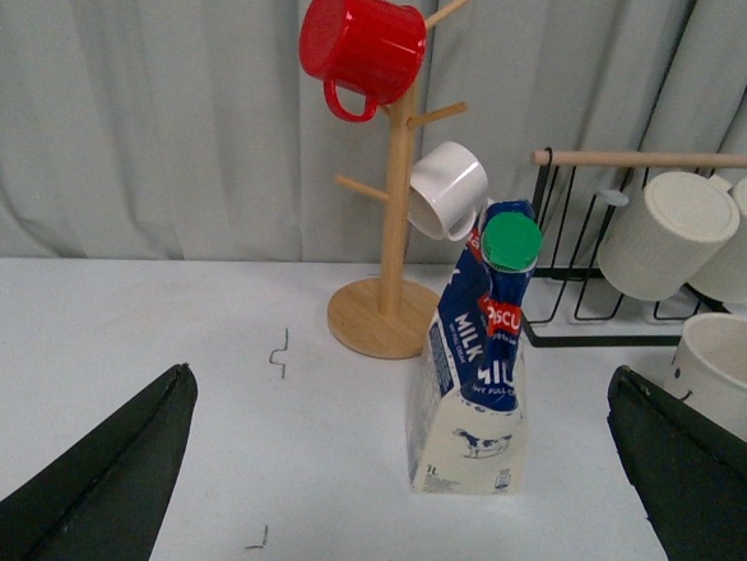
Say whether the green cap is left of the gripper.
no
Fingertips to the cup located at column 363, row 41, what's the distance in cm? Reply in plain English.
The gap is 29.9 cm.
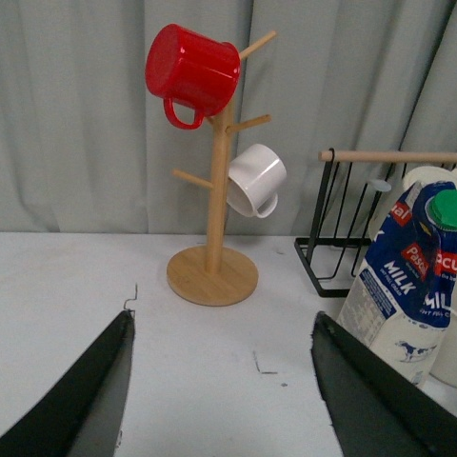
Say whether the green cap is left of the gripper.
no
Fingertips to the cup located at column 258, row 171, what's the distance in cm? Reply in plain English.
The gap is 37.8 cm.
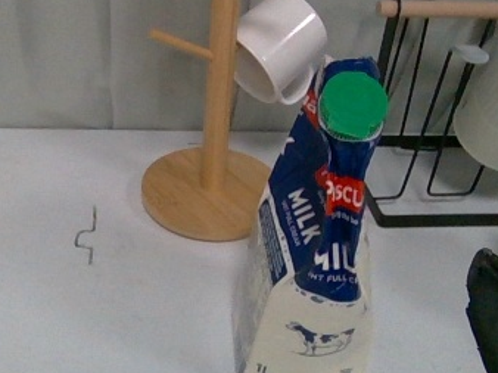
Say whether the green cap is left of the gripper.
no
